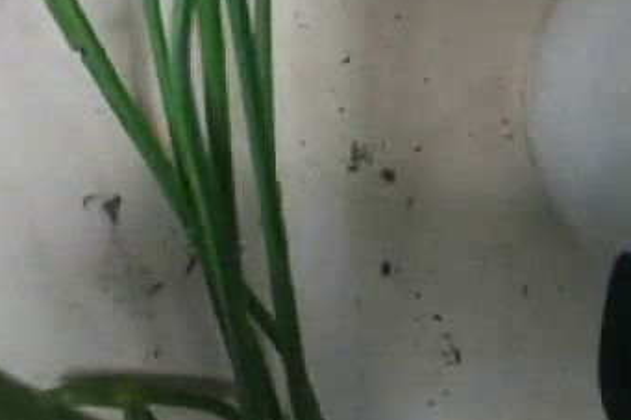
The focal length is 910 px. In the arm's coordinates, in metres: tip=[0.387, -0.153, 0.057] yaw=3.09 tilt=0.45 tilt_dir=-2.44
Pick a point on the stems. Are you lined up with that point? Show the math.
Stems: pixel (222, 143)
Where the gripper would land: (131, 225)
Error right in the image: about 0.016 m
Error up in the image: about 0.016 m
Image right, in the arm's axes = (cos(yaw), sin(yaw)) = (cos(3.09), sin(3.09)) = (-0.999, 0.052)
Image up, in the arm's axes = (-sin(yaw), cos(yaw)) = (-0.052, -0.999)
Move = error right * image right + error up * image up = 0.016 * (-0.999, 0.052) + 0.016 * (-0.052, -0.999) = (-0.017, -0.015) m
Target = tip + move = (0.387, -0.153) + (-0.017, -0.015) = (0.370, -0.168) m
Length of the move = sqrt((-0.017)^2 + (-0.015)^2) = 0.023 m
Lined up (within 0.02 m)? 0.023 >= 0.02, so no
